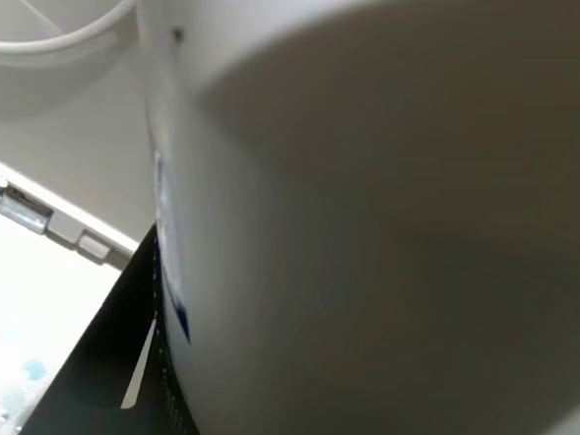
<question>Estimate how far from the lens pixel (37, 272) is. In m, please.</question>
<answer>Roughly 0.389 m.</answer>
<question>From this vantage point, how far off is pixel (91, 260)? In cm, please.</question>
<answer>Roughly 40.7 cm.</answer>
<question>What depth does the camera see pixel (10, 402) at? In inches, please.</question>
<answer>Roughly 14.0 in.</answer>
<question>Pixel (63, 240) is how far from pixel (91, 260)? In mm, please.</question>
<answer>Roughly 21 mm.</answer>
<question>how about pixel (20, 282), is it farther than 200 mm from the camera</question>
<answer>Yes.</answer>
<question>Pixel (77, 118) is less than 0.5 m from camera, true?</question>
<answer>Yes.</answer>
